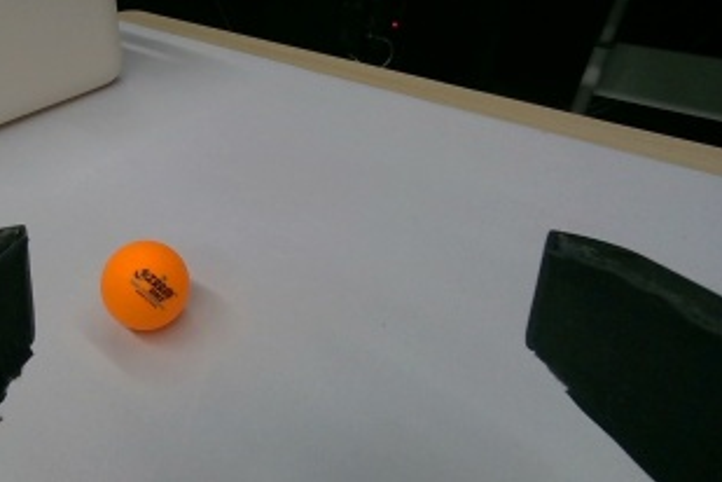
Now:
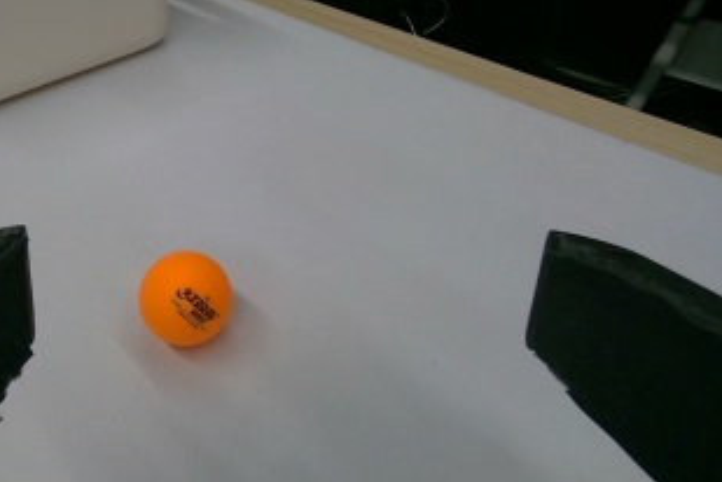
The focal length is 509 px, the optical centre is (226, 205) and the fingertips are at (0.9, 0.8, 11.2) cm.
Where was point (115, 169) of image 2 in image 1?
[77, 189]
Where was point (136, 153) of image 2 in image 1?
[97, 174]
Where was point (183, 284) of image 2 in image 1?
[141, 266]
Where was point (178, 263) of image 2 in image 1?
[137, 249]
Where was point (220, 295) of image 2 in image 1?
[178, 278]
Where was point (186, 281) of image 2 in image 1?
[144, 263]
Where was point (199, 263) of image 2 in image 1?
[157, 248]
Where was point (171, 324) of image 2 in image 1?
[130, 305]
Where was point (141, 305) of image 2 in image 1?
[102, 290]
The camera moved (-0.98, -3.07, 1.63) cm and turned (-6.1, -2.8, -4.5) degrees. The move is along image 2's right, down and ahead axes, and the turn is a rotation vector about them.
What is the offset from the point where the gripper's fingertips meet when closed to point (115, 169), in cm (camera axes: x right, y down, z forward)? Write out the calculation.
Same point in image 1: (77, 189)
Lens distortion: small
Without the rotation = (77, 189) rotated by (6.1, 2.8, 4.5) degrees = (106, 124)
Shift in y = 124 - 169 = -45 px
Pixels from centre = 124 - 205 = -81 px
Depth = (focal length · move down - pixels from centre · move ahead) / shift = (509 · (-3.07) - (-81) · 1.63) / (-45) = (-1562.63 - (-132.03)) / (-45) = -1430.6 / (-45) = 31.8 cm
Right of the camera = (x - centre x) · depth / focal length = (115 - 226) · 31.8 / 509 = -6.9 cm
Down from the camera = (y - centre y) · depth / focal length = (169 - 205) · 31.8 / 509 = -2.2 cm
From the fingertips = (right, down, depth) - fingertips = (-6.9, -2.2, 31.8) - (0.9, 0.8, 11.2) = (-7.8, -3.0, 20.6) cm
Is that point where the fingertips would close? no
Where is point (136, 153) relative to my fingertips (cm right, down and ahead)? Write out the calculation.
Same point in image 1: (97, 174)
Lens distortion: small
Without the rotation = (97, 174) rotated by (6.1, 2.8, 4.5) degrees = (127, 111)
Shift in y = 111 - 153 = -42 px
Pixels from centre = 111 - 205 = -94 px
Depth = (focal length · move down - pixels from centre · move ahead) / shift = (509 · (-3.07) - (-94) · 1.63) / (-42) = (-1562.63 - (-153.22)) / (-42) = -1409.41 / (-42) = 33.6 cm
Right of the camera = (x - centre x) · depth / focal length = (136 - 226) · 33.6 / 509 = -5.9 cm
Down from the camera = (y - centre y) · depth / focal length = (153 - 205) · 33.6 / 509 = -3.4 cm
From the fingertips = (right, down, depth) - fingertips = (-5.9, -3.4, 33.6) - (0.9, 0.8, 11.2) = (-6.8, -4.2, 22.4) cm
Is that point where the fingertips would close? no
